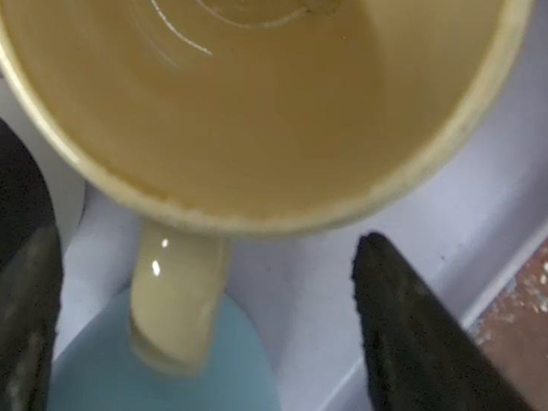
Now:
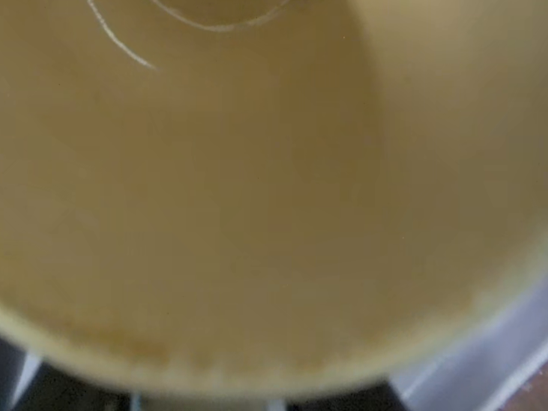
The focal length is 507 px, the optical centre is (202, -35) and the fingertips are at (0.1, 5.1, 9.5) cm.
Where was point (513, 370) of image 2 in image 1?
[487, 285]
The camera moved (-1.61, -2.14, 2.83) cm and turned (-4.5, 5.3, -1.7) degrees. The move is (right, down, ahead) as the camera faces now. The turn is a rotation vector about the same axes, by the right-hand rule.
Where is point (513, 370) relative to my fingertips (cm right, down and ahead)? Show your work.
In image 1: (487, 285)
Lens distortion: small
Without the rotation = (487, 285) rotated by (4.5, -5.3, 1.7) degrees = (409, 226)
Shift in y = 226 − 370 = -144 px
Pixels from centre = 226 − (-35) = 261 px
Depth = (focal length × move down − pixels from centre × move ahead) / shift = (507 × (-2.14) − 261 × 2.83) / (-144) = (-1084.98 − 738.63) / (-144) = -1823.61 / (-144) = 12.7 cm
Right of the camera ≈ 7.9 cm
Down from the camera ≈ 9.5 cm
Offset = (right, down, depth) − fingertips = (7.9, 9.5, 12.7) − (0.1, 5.1, 9.5) = (7.8, 4.4, 3.2) cm
If I closed now, would that point be between the fingertips? no
